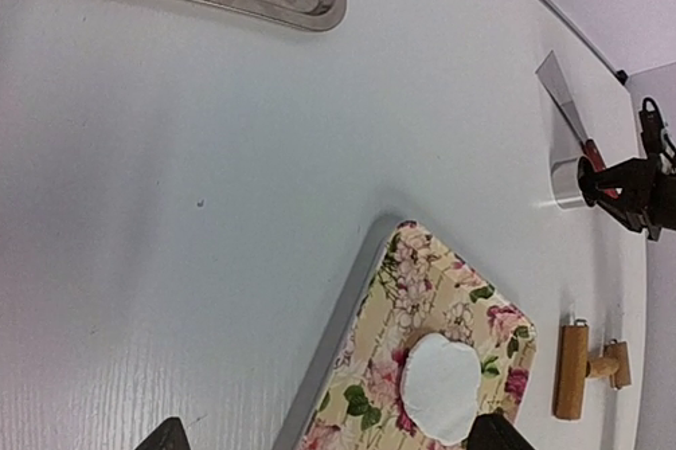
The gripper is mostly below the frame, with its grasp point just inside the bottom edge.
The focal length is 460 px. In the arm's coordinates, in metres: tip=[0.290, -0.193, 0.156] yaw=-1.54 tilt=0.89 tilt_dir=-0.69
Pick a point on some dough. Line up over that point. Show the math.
Dough: pixel (441, 382)
Going straight down, the gripper lands at: (148, 354)
Offset right in the image ≈ 0.207 m
Offset up in the image ≈ -0.035 m
Image right, in the arm's axes = (cos(yaw), sin(yaw)) = (cos(-1.54), sin(-1.54)) = (0.031, -1.000)
Image up, in the arm's axes = (-sin(yaw), cos(yaw)) = (1.000, 0.031)
Move = offset right × image right + offset up × image up = 0.207 × (0.031, -1.000) + (-0.035) × (1.000, 0.031) = (-0.029, -0.208) m
New position = tip + move = (0.290, -0.193) + (-0.029, -0.208) = (0.261, -0.401) m
Distance to move = √((-0.029)² + (-0.208)²) = 0.210 m
Lined up already (within 0.02 m)? 0.210 ≥ 0.02, so no
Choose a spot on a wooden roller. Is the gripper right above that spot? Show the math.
Wooden roller: pixel (575, 368)
Going straight down, the gripper lands at: (148, 354)
Offset right in the image ≈ 0.420 m
Offset up in the image ≈ -0.060 m
Image right, in the arm's axes = (cos(yaw), sin(yaw)) = (cos(-1.54), sin(-1.54)) = (0.031, -1.000)
Image up, in the arm's axes = (-sin(yaw), cos(yaw)) = (1.000, 0.031)
Move = offset right × image right + offset up × image up = 0.420 × (0.031, -1.000) + (-0.060) × (1.000, 0.031) = (-0.047, -0.422) m
New position = tip + move = (0.290, -0.193) + (-0.047, -0.422) = (0.243, -0.615) m
Distance to move = √((-0.047)² + (-0.422)²) = 0.425 m
Lined up (within 0.02 m)? 0.425 ≥ 0.02, so no
